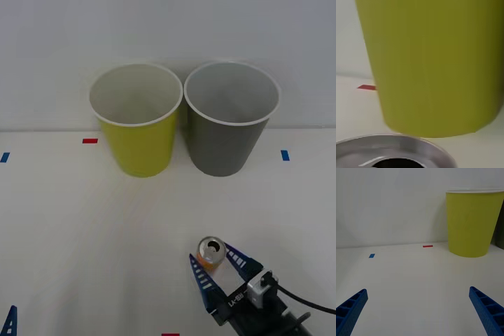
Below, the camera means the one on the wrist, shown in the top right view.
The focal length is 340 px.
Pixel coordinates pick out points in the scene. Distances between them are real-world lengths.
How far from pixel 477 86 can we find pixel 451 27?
8.0cm

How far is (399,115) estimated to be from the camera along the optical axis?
1.358 feet

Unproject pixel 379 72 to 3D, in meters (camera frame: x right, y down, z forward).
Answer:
(-0.049, -0.013, 0.407)

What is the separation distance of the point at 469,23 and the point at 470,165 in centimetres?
14.2

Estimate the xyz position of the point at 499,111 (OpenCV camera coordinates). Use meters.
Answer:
(0.105, 0.038, 0.461)

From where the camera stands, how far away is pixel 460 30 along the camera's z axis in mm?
355

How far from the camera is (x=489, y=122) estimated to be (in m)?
0.429

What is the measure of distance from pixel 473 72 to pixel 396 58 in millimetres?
85

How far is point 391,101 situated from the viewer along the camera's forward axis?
16.19 inches

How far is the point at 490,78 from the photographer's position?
0.403 m

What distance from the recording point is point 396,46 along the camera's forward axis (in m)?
0.371

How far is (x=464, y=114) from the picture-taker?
0.397m

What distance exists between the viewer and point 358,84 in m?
0.618

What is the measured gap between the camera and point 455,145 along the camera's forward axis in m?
0.384

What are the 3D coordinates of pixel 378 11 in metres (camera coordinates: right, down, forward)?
(-0.044, -0.075, 0.362)
